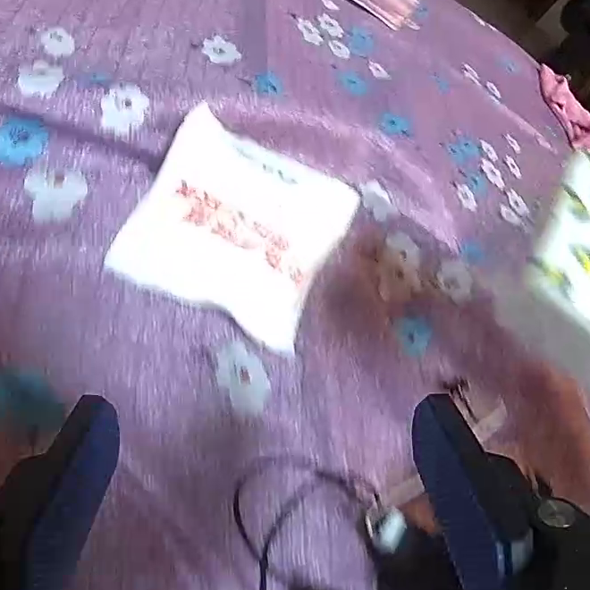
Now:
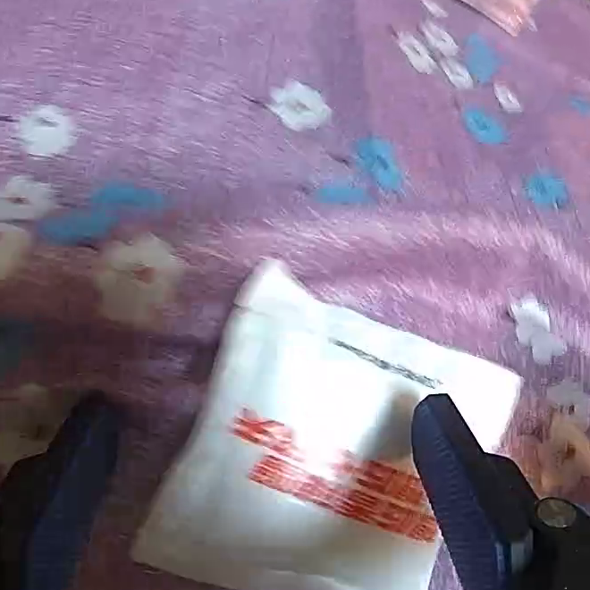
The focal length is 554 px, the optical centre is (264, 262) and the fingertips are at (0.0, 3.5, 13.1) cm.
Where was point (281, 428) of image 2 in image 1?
[202, 192]
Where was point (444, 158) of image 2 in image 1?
[319, 93]
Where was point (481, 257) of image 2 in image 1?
[333, 140]
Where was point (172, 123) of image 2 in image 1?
[137, 49]
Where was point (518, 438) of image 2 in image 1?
[357, 255]
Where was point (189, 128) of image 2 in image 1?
[148, 53]
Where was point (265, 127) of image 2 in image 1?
[197, 59]
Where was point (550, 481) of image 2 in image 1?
[387, 291]
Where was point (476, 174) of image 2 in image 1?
[341, 106]
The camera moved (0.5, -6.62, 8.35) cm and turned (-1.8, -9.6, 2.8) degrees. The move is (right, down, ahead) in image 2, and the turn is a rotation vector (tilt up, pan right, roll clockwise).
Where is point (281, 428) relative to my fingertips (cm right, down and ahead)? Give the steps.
Same point in image 1: (202, 192)
Lens distortion: small
Corrected for the turn = (202, 192) rotated by (1.8, 9.6, -2.8) degrees = (291, 175)
Parallax in y = 175 - 428 = -253 px
Pixels from centre = 175 - 262 = -87 px
Depth = (focal length * move down - pixels from centre * move ahead) / parallax = (554 * (-6.62) - (-87) * 8.35) / (-253) = (-3667.48 - (-726.45)) / (-253) = -2941.03 / (-253) = 11.6 cm
Right of the camera = (x - centre x) * depth / focal length = (281 - 264) * 11.6 / 554 = 0.4 cm
Down from the camera = (y - centre y) * depth / focal length = (428 - 262) * 11.6 / 554 = 3.5 cm
Offset = (right, down, depth) - fingertips = (0.4, 3.5, 11.6) - (0.0, 3.5, 13.1) = (0.4, 0.0, -1.5) cm
Between the fingers? yes
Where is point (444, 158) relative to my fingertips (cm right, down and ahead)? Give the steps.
Same point in image 1: (319, 93)
Lens distortion: small
Corrected for the turn = (319, 93) rotated by (1.8, 9.6, -2.8) degrees = (407, 63)
Parallax in y = 63 - 158 = -95 px
Pixels from centre = 63 - 262 = -199 px
Depth = (focal length * move down - pixels from centre * move ahead) / parallax = (554 * (-6.62) - (-199) * 8.35) / (-95) = (-3667.48 - (-1661.65)) / (-95) = -2005.83 / (-95) = 21.1 cm
Right of the camera ≈ 7.2 cm
Down from the camera ≈ -4.2 cm
Offset = (right, down, depth) - fingertips = (7.2, -4.2, 21.1) - (0.0, 3.5, 13.1) = (7.2, -7.7, 8.0) cm
Between the fingers? no
